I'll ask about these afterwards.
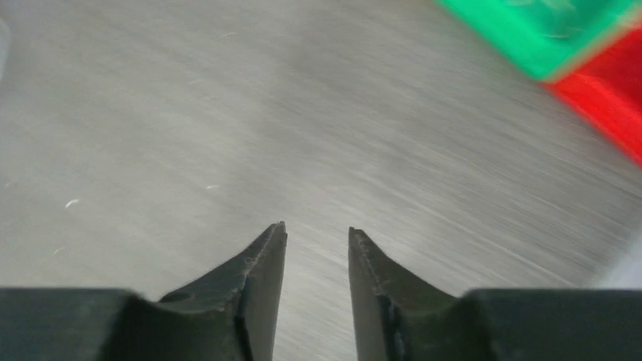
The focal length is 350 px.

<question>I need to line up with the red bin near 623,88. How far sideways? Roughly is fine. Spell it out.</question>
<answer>Right by ten inches</answer>
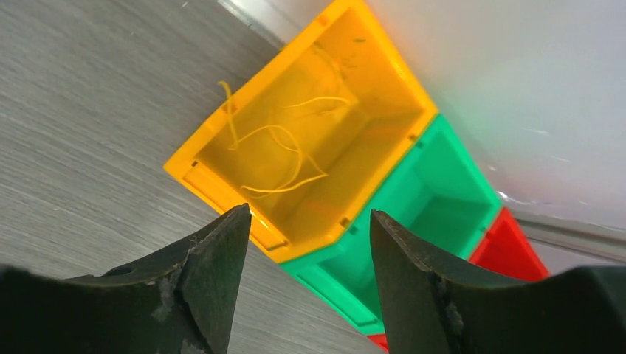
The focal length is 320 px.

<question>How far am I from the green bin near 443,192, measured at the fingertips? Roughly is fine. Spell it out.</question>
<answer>Nine inches</answer>
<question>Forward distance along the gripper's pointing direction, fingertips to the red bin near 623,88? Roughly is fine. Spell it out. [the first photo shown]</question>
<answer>Six inches</answer>
